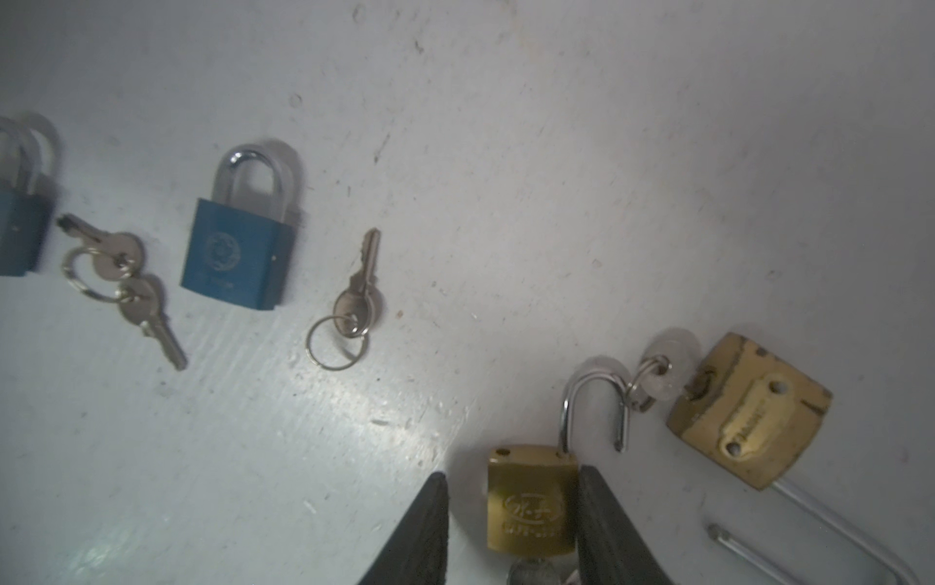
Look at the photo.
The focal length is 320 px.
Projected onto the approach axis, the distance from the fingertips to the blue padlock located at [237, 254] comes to 2.5 cm.
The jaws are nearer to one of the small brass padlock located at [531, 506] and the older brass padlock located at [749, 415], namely the small brass padlock.
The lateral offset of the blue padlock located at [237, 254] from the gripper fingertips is 7.2 cm left.
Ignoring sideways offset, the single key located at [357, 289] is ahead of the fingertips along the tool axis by 2.6 cm.
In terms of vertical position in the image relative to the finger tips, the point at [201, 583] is further down.
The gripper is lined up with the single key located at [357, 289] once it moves 4.2 cm left and 5.0 cm up.
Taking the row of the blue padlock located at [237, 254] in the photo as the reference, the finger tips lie below it.
